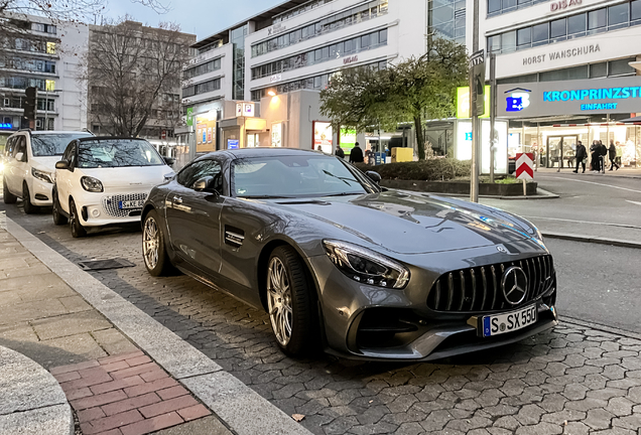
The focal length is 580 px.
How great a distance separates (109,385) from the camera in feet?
11.1

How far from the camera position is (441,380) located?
3.47m

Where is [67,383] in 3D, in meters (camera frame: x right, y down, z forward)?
(-1.50, 0.98, 3.42)

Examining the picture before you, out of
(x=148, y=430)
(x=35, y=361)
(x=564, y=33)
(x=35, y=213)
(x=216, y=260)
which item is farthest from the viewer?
(x=564, y=33)

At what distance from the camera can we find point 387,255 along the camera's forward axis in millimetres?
3330

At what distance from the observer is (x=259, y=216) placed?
4.18 m

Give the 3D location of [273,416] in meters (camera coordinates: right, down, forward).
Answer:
(-0.24, 1.01, 2.93)

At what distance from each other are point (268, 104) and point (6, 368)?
1288 inches

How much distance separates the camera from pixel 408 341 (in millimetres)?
3270

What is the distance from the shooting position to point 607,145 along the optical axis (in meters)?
35.3

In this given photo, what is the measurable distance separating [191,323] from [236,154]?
5.19 feet

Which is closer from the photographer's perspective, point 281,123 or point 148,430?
point 148,430

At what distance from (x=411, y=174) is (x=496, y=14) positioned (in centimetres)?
2662

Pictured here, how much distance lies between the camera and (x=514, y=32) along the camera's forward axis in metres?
42.1

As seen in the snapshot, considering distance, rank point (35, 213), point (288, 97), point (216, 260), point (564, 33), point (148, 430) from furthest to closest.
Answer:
point (564, 33)
point (288, 97)
point (35, 213)
point (216, 260)
point (148, 430)

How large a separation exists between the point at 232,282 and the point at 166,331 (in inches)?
23.9

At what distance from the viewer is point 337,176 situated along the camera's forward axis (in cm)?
524

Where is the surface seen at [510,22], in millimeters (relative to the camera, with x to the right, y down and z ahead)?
(13755, -14120, 41969)

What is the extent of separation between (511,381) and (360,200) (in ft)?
5.83

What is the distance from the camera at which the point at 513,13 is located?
137 feet

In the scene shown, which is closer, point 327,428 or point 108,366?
point 327,428

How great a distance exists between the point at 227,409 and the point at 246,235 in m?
1.51

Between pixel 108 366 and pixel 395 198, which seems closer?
pixel 108 366
